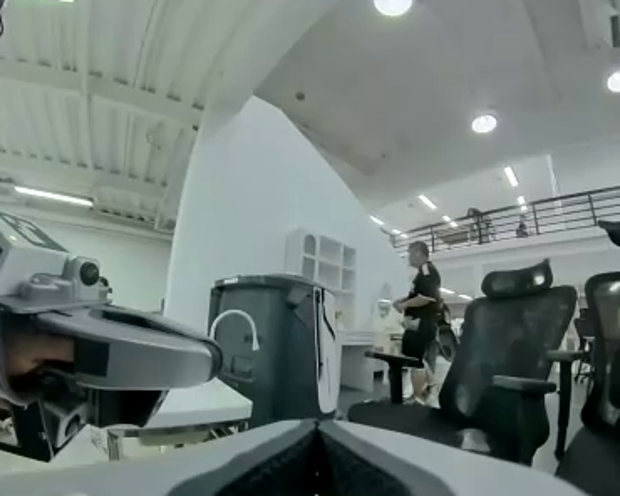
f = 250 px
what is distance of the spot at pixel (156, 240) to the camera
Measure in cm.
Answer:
Approx. 449.0cm
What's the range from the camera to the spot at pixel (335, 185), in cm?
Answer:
Approx. 377.9cm
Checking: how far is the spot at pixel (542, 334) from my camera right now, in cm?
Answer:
Approx. 72.0cm
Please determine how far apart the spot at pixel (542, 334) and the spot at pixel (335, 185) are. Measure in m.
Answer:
Approx. 3.325m
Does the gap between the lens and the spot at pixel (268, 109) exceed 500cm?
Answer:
Nope
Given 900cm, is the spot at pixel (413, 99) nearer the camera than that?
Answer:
Yep
